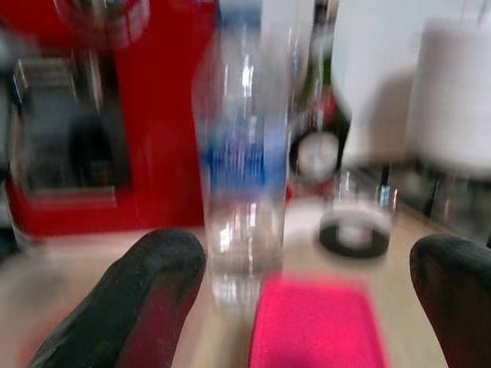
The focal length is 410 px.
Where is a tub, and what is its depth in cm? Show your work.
Location: (320, 364)
Edges: (249, 361), (387, 361)
Apparent size = 387 - 249 = 138 px
Actual size ≈ 6.4 cm
Distance = focal length * actual size / apparent size = 410 * 6.4 / 138 = 19.0 cm
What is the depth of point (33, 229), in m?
0.380
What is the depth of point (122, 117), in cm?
37.6
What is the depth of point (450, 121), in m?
0.494
